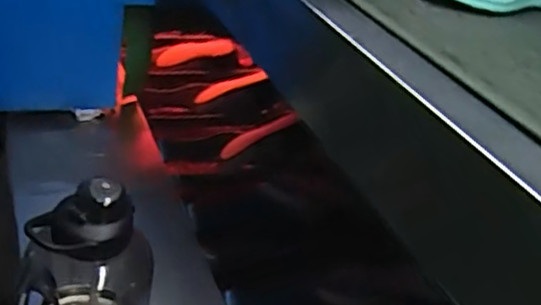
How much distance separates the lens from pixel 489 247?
0.775 metres

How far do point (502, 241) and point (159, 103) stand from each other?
80.5 centimetres

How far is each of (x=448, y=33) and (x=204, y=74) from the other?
3.233 ft

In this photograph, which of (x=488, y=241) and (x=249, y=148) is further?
(x=249, y=148)

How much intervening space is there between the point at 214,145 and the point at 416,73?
2.718 feet

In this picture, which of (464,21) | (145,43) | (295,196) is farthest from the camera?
(145,43)

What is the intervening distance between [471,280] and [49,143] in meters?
0.722

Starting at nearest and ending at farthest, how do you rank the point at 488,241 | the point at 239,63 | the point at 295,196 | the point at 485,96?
the point at 485,96 → the point at 488,241 → the point at 295,196 → the point at 239,63

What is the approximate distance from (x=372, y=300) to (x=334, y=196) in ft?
0.639

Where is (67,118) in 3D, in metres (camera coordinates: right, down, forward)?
(-0.364, -0.060, 1.151)

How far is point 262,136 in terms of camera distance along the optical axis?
1.229 m

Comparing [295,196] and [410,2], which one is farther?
[295,196]

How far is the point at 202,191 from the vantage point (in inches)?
43.70

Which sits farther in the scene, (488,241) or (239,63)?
(239,63)

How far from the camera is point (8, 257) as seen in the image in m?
1.250

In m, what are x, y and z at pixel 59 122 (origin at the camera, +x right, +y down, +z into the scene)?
(-0.373, -0.051, 1.135)

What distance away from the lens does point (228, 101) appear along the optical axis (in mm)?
1372

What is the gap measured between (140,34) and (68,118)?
200mm

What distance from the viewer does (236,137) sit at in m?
1.254

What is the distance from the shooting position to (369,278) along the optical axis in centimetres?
92.1

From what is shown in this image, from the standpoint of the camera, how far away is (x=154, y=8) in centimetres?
108.9

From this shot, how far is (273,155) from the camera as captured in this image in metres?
1.178

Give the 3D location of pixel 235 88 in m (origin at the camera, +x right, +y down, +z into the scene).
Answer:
(-0.074, -0.134, 1.383)
